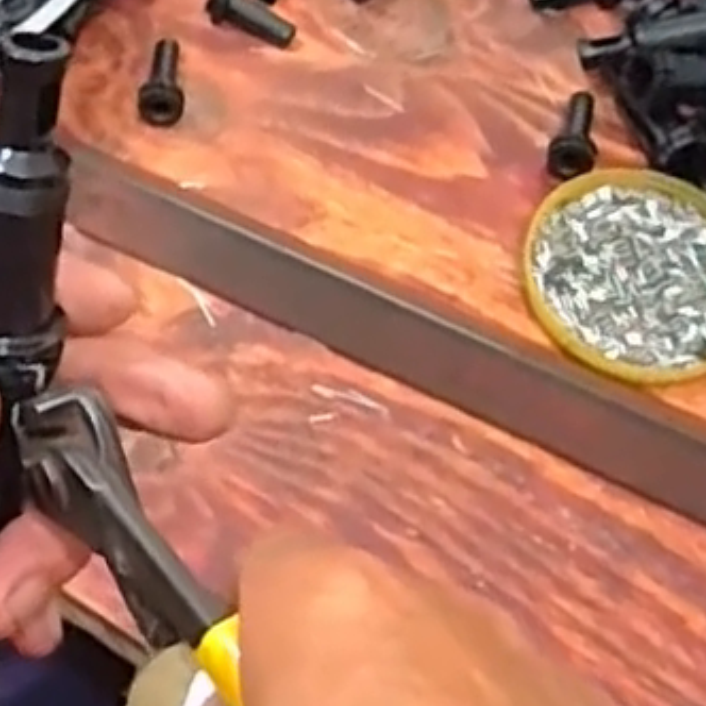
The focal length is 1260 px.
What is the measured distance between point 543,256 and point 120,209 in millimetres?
156

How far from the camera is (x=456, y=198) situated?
488 millimetres

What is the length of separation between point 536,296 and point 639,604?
0.111 m

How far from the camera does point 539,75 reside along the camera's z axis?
0.519 meters

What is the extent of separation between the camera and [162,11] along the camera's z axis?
519 mm

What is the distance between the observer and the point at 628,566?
0.427 meters

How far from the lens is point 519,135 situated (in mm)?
502

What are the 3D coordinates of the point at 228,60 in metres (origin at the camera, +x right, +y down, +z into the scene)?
(-0.051, -0.121, 0.511)

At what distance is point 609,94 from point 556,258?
0.087m

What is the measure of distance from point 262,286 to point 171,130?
0.080 meters

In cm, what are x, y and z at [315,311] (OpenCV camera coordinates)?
(-1.4, -1.5, 45.5)

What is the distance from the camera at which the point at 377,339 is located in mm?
449

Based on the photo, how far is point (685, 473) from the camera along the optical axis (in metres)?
0.433

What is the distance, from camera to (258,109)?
1.639 ft

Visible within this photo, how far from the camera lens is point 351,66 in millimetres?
514

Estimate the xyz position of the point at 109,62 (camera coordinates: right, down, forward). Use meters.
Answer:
(-0.100, -0.119, 0.503)
